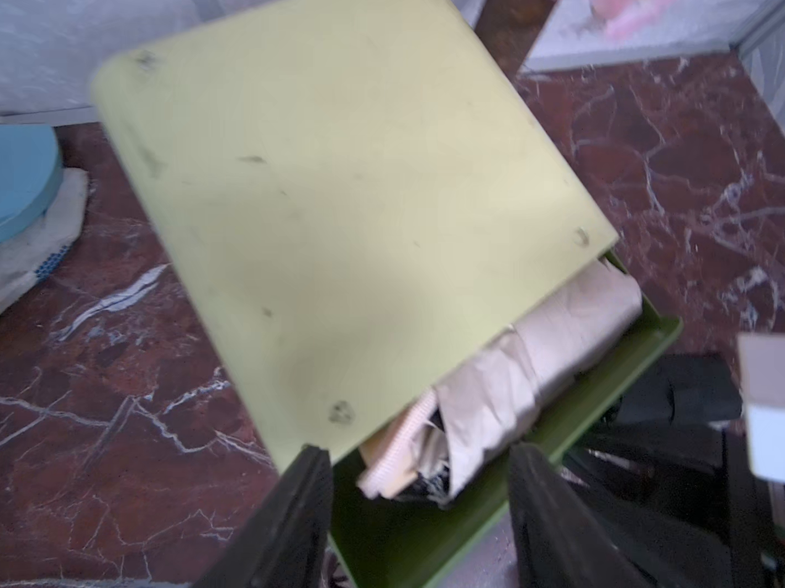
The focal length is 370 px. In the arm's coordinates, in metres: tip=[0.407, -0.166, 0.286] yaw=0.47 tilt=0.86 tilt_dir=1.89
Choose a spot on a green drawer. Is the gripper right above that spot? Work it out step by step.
Green drawer: at (400, 545)
Spot straight below the gripper: (393, 445)
Offset right in the image ≈ 0.007 m
Offset up in the image ≈ -0.039 m
Image right, in the arm's axes = (cos(yaw), sin(yaw)) = (cos(0.47), sin(0.47)) = (0.892, 0.453)
Image up, in the arm's axes = (-sin(yaw), cos(yaw)) = (-0.453, 0.892)
Move = offset right · image right + offset up · image up = 0.007 · (0.892, 0.453) + (-0.039) · (-0.453, 0.892) = (0.024, -0.032) m
Goal = tip + move = (0.407, -0.166) + (0.024, -0.032) = (0.431, -0.198) m
Length of the move = √(0.024² + (-0.032)²) = 0.040 m
Lined up (within 0.02 m)? 0.040 ≥ 0.02, so no
